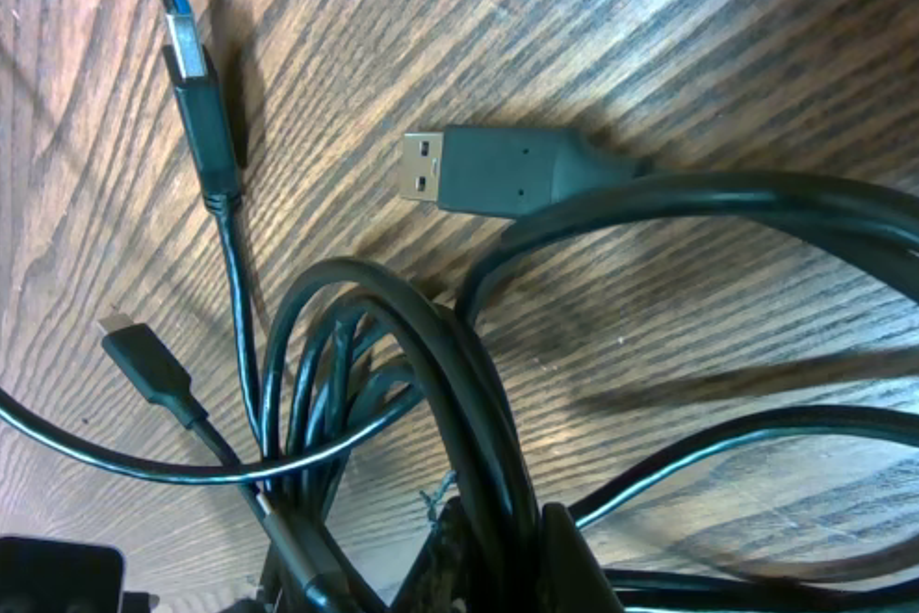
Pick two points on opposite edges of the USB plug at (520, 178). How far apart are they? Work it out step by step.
Real span ≈ 1.5 cm
Endpoints: (520, 216), (522, 129)
Span in pixels = √((522 − 520)² + (216 − 129)²) = 87 px
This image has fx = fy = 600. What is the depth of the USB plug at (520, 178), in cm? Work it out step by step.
Depth = focal length × real span / span in pixels = 600 × 1.5 / 87 = 10.3 cm
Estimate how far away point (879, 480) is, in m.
0.103
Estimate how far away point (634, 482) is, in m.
0.121
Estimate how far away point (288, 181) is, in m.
0.134
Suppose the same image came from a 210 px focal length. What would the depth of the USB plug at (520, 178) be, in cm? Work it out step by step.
Depth = focal length × real span / span in pixels = 210 × 1.5 / 87 = 3.6 cm
